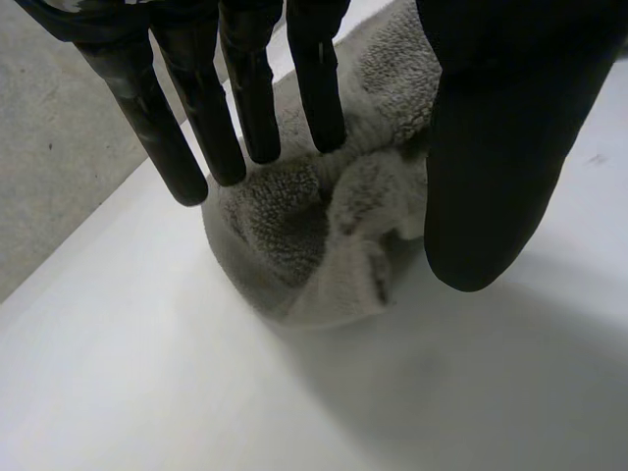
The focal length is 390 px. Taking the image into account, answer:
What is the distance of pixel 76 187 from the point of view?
0.56m

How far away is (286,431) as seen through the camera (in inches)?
6.74

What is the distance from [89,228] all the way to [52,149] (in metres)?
0.13

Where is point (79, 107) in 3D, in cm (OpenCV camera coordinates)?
(-33.2, -18.6, 54.0)

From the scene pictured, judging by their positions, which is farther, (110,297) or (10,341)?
(10,341)

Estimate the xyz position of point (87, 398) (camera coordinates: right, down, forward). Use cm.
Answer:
(-14.3, 10.1, 24.0)

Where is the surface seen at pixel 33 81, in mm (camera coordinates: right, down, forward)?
(-373, -208, 506)

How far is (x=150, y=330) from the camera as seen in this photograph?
9.95 inches

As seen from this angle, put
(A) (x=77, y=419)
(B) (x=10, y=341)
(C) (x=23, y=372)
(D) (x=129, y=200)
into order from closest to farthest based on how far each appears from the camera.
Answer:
(A) (x=77, y=419) < (C) (x=23, y=372) < (B) (x=10, y=341) < (D) (x=129, y=200)

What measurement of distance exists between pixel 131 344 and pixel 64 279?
0.24m

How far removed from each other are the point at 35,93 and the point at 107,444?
505 millimetres

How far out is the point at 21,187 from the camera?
0.53 metres

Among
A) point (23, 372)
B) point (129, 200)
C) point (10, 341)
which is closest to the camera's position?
point (23, 372)

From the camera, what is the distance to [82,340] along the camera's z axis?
0.953ft

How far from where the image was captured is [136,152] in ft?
1.95

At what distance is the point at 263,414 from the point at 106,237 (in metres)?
0.34

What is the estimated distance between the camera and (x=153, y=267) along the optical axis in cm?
30.6

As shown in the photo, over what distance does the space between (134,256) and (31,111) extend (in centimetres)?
33.4

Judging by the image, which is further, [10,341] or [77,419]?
[10,341]

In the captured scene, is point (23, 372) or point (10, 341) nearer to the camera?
point (23, 372)

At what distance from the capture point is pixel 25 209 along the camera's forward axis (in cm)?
53.4

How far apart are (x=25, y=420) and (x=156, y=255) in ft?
0.46

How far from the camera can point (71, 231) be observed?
0.57 meters
